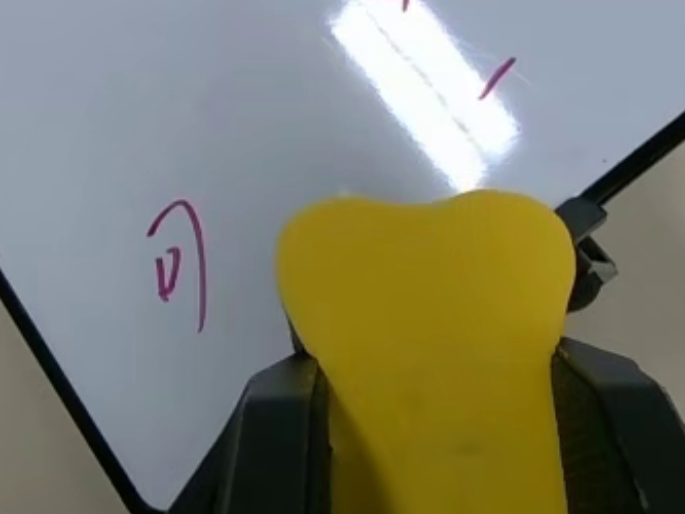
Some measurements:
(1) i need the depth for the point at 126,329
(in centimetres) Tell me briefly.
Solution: The distance between the lens and the point at 126,329 is 21.7 centimetres.
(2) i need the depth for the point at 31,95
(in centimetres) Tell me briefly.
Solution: The distance between the lens and the point at 31,95 is 23.3 centimetres.
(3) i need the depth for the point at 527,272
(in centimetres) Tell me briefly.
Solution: The distance between the lens and the point at 527,272 is 9.6 centimetres.
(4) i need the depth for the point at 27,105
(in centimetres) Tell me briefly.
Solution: The distance between the lens and the point at 27,105 is 23.3 centimetres.
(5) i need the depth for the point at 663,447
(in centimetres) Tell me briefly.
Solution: The distance between the lens and the point at 663,447 is 7.0 centimetres.
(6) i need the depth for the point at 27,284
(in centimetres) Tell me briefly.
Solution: The distance between the lens and the point at 27,284 is 22.6 centimetres.
